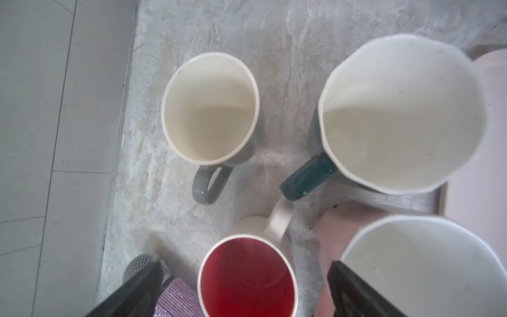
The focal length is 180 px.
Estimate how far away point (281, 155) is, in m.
0.221
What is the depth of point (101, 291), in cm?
28.1
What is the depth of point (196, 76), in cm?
14.8
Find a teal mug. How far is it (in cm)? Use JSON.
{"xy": [402, 85], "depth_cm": 11.5}
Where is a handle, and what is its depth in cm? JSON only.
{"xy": [319, 167], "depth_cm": 11.7}
